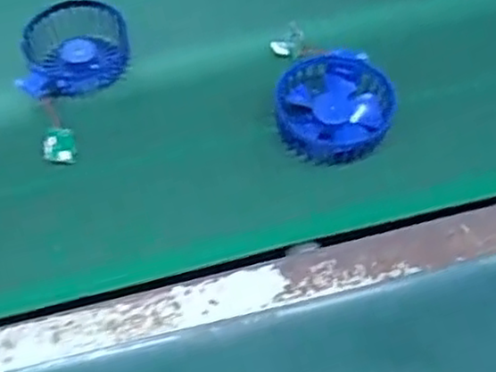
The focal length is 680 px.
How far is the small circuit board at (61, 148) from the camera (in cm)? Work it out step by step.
Edge pixels: (59, 127), (59, 164)
True size ≈ 2.9 cm
Apparent size = 164 - 127 = 37 px
Depth = focal length × true size / apparent size = 680 × 2.9 / 37 = 53.3 cm
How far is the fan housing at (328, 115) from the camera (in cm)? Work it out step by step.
Edge pixels: (274, 107), (395, 107)
True size ≈ 9.5 cm
Apparent size = 395 - 274 = 121 px
Depth = focal length × true size / apparent size = 680 × 9.5 / 121 = 53.4 cm
